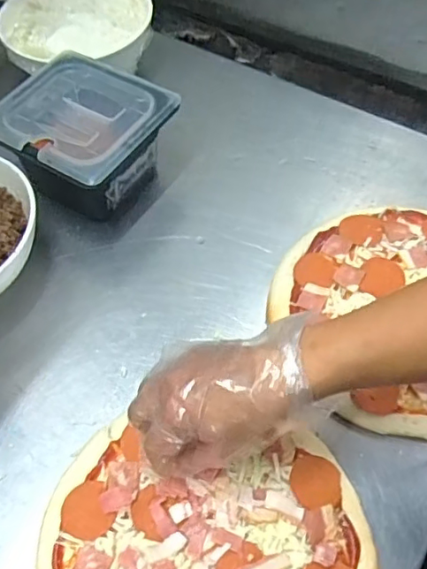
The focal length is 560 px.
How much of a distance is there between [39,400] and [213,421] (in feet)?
0.727

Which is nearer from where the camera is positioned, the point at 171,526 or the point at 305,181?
the point at 171,526

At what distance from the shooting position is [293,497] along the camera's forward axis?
45.9 centimetres

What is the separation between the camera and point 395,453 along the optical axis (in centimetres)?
50.5

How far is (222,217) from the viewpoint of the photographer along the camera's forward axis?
2.150ft

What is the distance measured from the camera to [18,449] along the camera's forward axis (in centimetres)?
51.1

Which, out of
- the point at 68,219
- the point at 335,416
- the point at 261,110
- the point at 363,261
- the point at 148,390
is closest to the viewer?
the point at 148,390

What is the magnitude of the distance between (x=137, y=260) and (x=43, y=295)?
10.8cm

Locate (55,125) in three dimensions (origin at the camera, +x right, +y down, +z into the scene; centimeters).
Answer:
(-17.6, -17.6, 62.0)

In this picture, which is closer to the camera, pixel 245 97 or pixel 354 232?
pixel 354 232

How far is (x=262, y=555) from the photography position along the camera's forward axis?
1.408ft

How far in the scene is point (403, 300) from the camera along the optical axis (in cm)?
38.8

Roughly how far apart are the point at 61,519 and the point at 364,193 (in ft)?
1.577

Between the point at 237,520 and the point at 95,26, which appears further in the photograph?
the point at 95,26

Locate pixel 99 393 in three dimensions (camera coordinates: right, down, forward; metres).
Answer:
(-0.111, 0.106, 0.537)

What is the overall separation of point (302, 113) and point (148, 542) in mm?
556

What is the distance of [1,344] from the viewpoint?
1.831 ft

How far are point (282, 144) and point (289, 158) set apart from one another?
0.026 meters

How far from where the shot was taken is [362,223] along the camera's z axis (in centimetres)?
61.8

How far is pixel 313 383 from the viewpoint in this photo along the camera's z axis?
0.385 metres

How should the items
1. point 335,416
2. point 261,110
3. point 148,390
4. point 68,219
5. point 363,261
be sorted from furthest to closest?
1. point 261,110
2. point 68,219
3. point 363,261
4. point 335,416
5. point 148,390

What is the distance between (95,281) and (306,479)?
0.298 m

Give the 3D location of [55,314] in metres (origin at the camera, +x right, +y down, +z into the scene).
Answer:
(-0.166, 0.032, 0.579)
